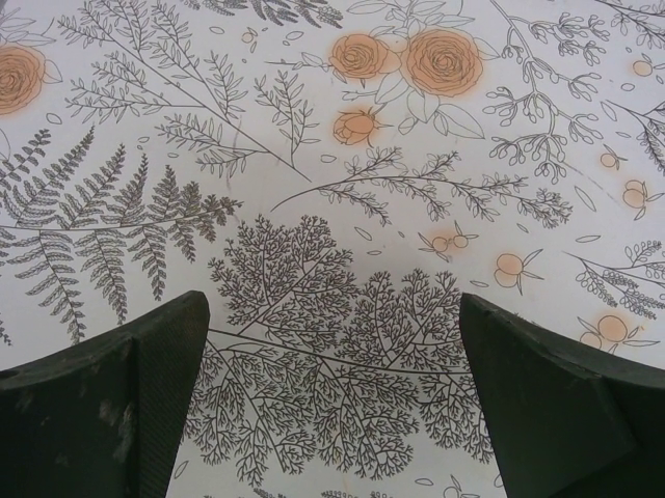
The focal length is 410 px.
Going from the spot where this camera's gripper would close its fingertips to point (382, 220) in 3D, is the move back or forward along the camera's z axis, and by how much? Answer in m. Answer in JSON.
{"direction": "forward", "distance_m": 0.030}

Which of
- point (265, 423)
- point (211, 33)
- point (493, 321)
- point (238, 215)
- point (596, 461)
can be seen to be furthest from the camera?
point (211, 33)

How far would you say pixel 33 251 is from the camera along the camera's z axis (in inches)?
7.02

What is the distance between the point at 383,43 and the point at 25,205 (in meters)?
0.187

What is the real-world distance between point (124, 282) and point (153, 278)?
0.013m

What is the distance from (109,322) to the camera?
6.69 inches

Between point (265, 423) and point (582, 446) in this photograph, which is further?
point (265, 423)

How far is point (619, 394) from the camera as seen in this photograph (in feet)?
0.209

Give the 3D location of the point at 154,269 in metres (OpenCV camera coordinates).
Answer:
(-0.075, 0.008, 0.175)

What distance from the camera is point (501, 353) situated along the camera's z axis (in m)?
0.109

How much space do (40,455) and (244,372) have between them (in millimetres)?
100

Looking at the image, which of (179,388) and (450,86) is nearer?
(179,388)

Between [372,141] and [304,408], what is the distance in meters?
0.120

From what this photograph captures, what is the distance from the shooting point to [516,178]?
0.183 meters

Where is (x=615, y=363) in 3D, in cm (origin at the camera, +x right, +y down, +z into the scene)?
(5.8, 2.3, 8.1)

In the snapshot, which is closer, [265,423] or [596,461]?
[596,461]

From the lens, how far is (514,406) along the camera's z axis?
101 mm

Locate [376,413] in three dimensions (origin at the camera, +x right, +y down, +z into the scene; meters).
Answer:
(0.019, 0.064, 0.159)

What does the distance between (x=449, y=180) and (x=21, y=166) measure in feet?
0.653

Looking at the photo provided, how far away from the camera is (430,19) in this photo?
20.6 centimetres

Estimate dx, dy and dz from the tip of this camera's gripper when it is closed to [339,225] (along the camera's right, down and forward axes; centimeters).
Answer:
(0.3, -2.9, 3.0)

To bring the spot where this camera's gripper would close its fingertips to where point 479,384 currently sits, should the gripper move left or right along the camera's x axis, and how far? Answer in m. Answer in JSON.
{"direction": "right", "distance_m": 0.046}

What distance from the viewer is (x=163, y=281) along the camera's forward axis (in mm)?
174

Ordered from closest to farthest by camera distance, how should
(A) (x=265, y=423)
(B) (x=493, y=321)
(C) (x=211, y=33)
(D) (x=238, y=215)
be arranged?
(B) (x=493, y=321)
(A) (x=265, y=423)
(D) (x=238, y=215)
(C) (x=211, y=33)

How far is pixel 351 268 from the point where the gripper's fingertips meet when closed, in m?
0.028

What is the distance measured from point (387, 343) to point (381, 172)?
0.249 feet

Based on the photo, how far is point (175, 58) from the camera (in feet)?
0.664
